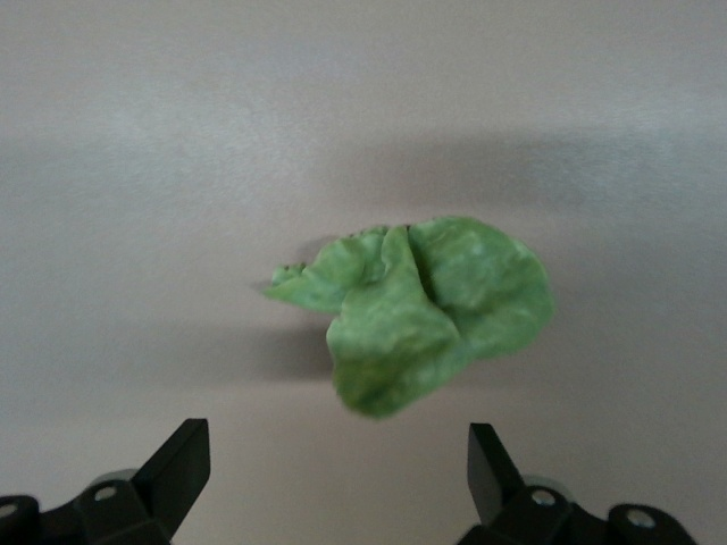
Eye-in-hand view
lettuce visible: Yep
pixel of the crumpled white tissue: Can't see any crumpled white tissue
